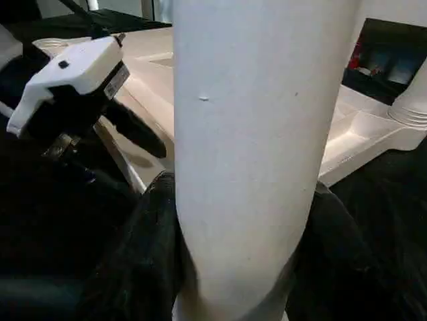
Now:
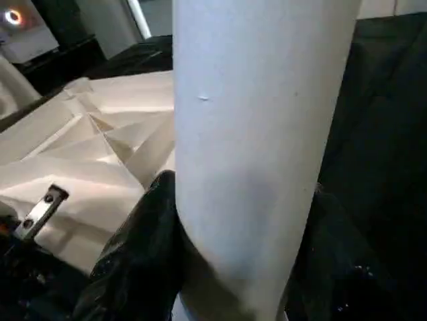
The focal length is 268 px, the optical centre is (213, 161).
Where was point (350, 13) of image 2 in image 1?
on the gripper
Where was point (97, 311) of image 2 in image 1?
on the gripper
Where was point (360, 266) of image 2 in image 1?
on the gripper
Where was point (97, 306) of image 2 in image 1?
on the gripper
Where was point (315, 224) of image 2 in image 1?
on the gripper
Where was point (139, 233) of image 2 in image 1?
on the gripper
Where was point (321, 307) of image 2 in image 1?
on the gripper
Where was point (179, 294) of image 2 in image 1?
on the gripper
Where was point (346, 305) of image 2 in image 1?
on the gripper
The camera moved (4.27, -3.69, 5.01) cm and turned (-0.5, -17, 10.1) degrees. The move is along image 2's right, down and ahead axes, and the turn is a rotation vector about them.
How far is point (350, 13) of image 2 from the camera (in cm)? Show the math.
Match in image 1: it moves with the camera, so can't triangulate
Depth ≈ 5.2 cm
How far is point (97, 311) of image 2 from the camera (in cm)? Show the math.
Match in image 1: it moves with the camera, so can't triangulate
Depth ≈ 5.0 cm
